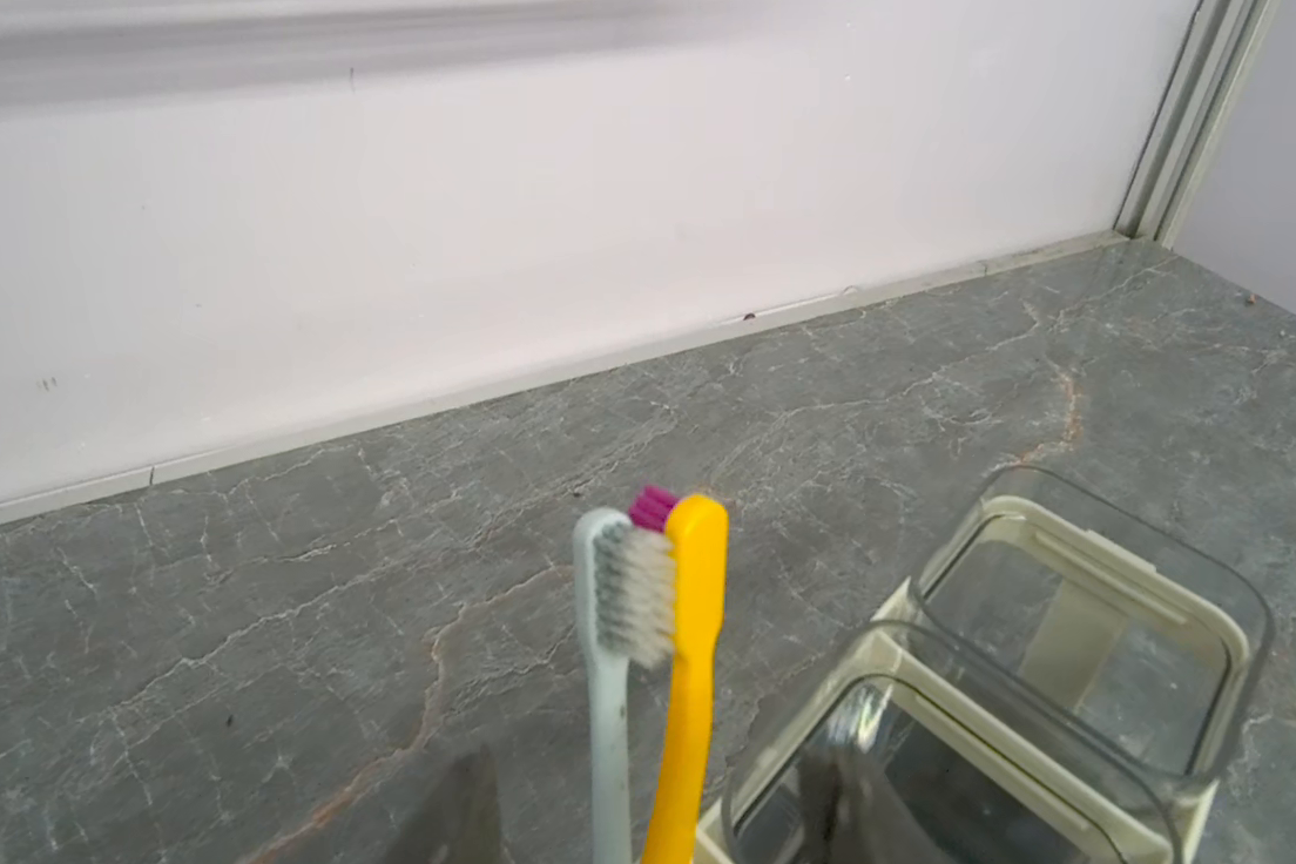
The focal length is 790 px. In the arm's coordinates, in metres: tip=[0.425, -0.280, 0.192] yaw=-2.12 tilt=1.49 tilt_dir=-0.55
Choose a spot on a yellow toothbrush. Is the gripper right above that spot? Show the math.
Yellow toothbrush: pixel (684, 716)
Spot straight below the gripper: below the image
Offset right in the image ~ 0.009 m
Offset up in the image ~ 0.030 m
Image right, in the arm's axes = (cos(yaw), sin(yaw)) = (cos(-2.12), sin(-2.12)) = (-0.522, -0.853)
Image up, in the arm's axes = (-sin(yaw), cos(yaw)) = (0.853, -0.522)
Move = offset right * image right + offset up * image up = 0.009 * (-0.522, -0.853) + 0.030 * (0.853, -0.522) = (0.021, -0.023) m
Target = tip + move = (0.425, -0.280) + (0.021, -0.023) = (0.446, -0.303) m
Distance to move = sqrt(0.021**2 + (-0.023)**2) = 0.031 m
Lined up (within 0.02 m)? 0.031 >= 0.02, so no
